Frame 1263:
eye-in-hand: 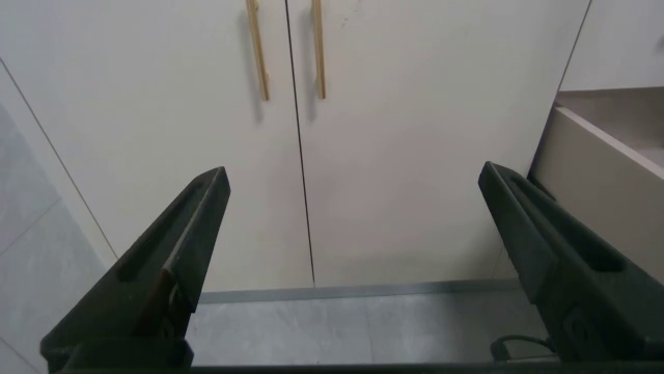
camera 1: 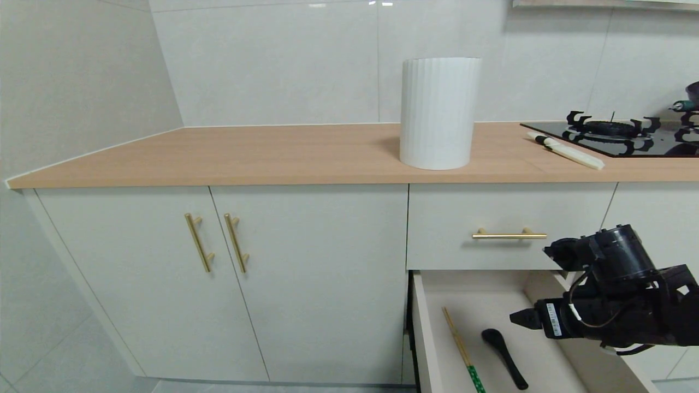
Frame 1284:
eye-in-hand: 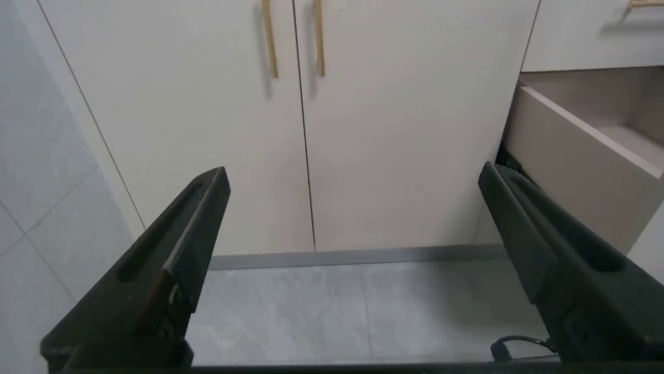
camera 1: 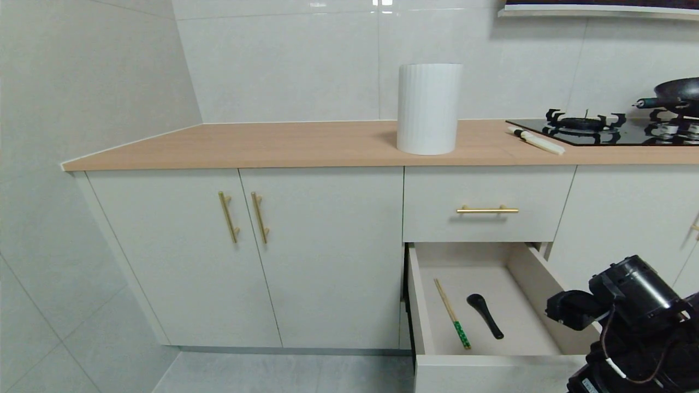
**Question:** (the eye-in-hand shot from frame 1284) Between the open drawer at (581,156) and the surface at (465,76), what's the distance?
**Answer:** 23.0cm

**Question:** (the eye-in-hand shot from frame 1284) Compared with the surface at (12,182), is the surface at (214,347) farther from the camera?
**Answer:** Yes

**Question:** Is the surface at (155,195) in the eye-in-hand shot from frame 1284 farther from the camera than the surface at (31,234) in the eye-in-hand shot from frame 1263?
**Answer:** Yes

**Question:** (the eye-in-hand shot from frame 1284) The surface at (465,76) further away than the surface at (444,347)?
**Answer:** No

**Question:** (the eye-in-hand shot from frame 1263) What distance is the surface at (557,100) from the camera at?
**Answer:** 56.0cm

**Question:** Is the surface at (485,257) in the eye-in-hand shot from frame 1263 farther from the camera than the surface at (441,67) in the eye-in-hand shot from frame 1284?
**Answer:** Yes

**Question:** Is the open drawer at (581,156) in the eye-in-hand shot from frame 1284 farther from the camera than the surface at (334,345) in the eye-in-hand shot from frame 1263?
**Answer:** No

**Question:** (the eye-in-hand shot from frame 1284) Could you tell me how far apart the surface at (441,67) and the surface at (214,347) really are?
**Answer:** 78.2cm

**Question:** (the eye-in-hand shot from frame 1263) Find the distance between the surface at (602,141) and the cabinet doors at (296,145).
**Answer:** 43.7cm

